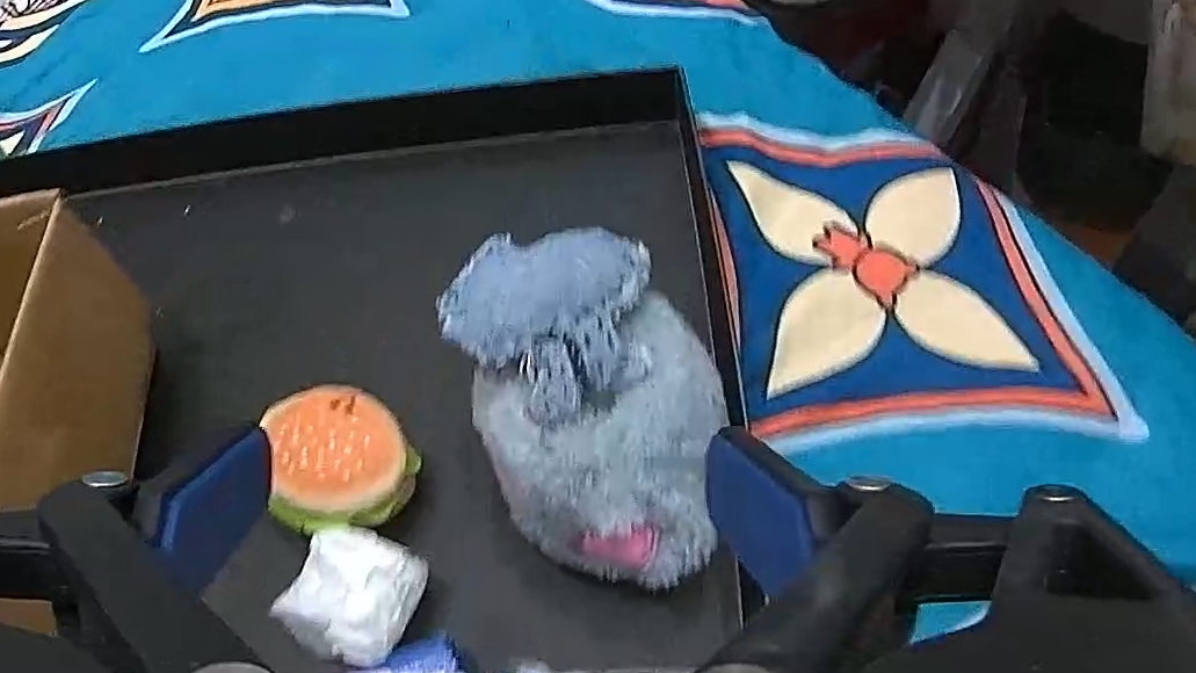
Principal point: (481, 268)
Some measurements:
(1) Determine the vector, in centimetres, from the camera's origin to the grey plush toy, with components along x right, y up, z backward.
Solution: (2.8, -4.7, -22.7)
